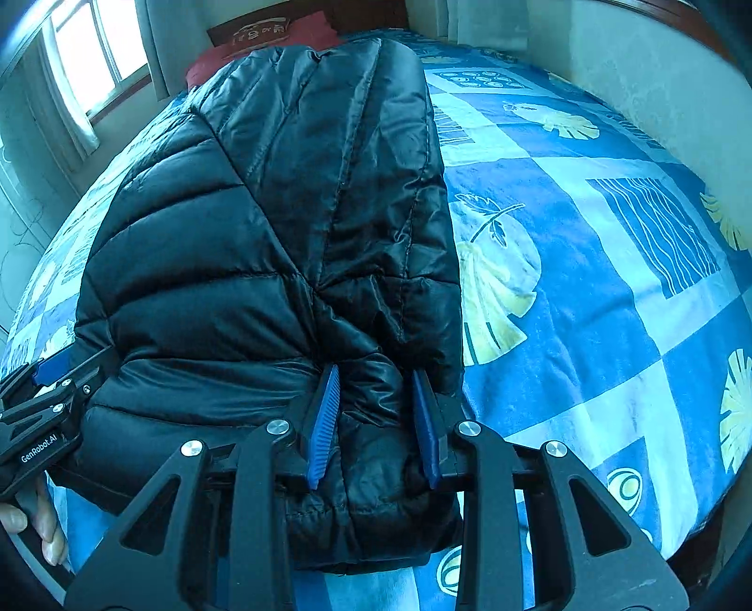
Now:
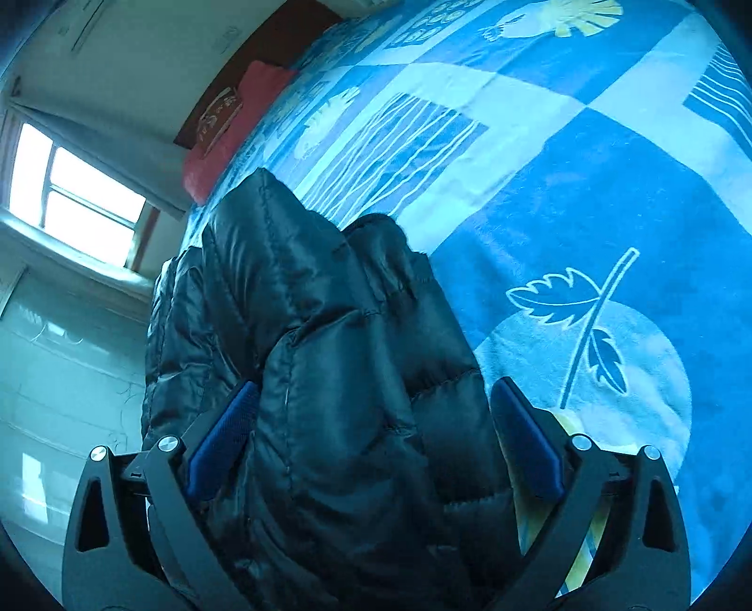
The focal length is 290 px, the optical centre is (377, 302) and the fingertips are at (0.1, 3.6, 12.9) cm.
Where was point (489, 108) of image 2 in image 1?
[481, 135]
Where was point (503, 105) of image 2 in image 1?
[489, 138]
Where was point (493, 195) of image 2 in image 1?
[462, 164]
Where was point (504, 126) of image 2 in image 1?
[483, 145]
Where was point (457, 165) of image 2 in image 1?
[449, 147]
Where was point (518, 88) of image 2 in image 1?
[502, 135]
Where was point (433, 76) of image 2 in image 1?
[458, 107]
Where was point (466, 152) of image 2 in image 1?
[457, 145]
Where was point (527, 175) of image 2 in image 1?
[483, 164]
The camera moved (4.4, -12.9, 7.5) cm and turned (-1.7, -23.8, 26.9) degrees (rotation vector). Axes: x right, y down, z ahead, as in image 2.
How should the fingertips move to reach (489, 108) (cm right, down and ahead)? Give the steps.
Same point in image 1: (481, 135)
Lens distortion: too large to triangulate
Depth by eye ~ 13.7 cm
Right of the camera ~ 6.8 cm
Down from the camera ~ -11.8 cm
From the fingertips = (right, down, depth) - fingertips = (6.8, -11.8, 13.7) - (0.1, 3.6, 12.9) = (6.7, -15.4, 0.8) cm
Is that point where the fingertips would close? no
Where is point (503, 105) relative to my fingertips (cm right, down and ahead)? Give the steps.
Same point in image 1: (489, 138)
Lens distortion: too large to triangulate
Depth by eye ~ 13.0 cm
Right of the camera ~ 7.4 cm
Down from the camera ~ -11.6 cm
From the fingertips = (right, down, depth) - fingertips = (7.4, -11.6, 13.0) - (0.1, 3.6, 12.9) = (7.3, -15.2, 0.1) cm
Is that point where the fingertips would close? no
